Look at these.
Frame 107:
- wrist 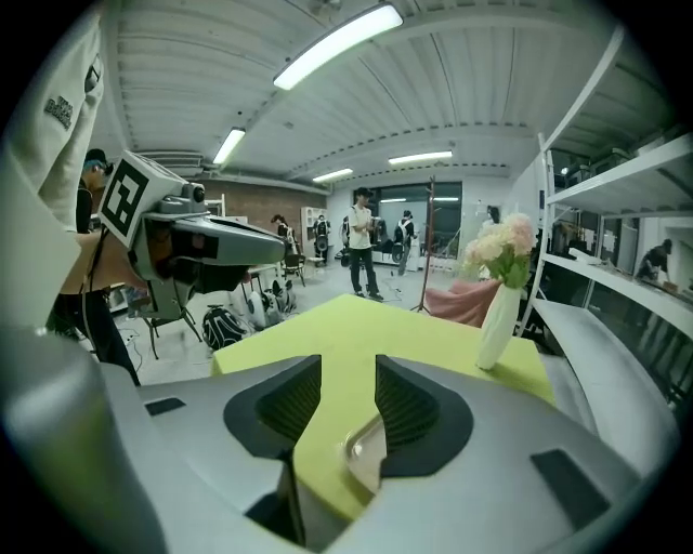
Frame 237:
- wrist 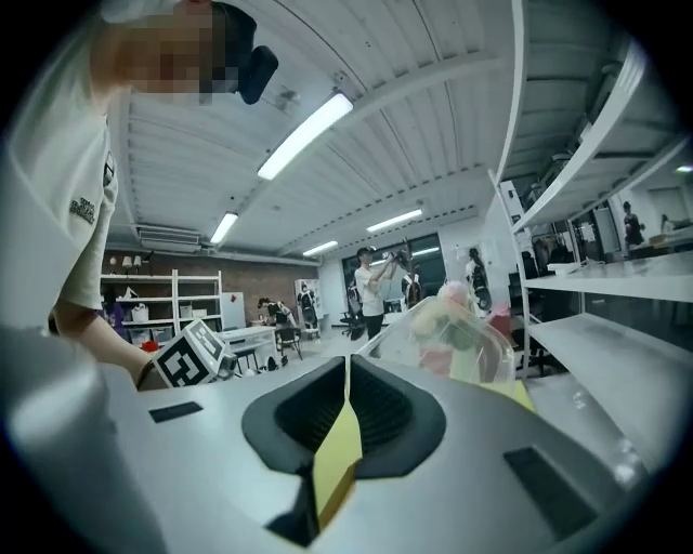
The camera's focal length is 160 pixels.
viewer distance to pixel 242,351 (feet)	7
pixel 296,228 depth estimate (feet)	13
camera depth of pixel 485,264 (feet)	11
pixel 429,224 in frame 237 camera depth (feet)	14
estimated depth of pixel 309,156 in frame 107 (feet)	11
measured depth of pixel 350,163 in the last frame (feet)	7
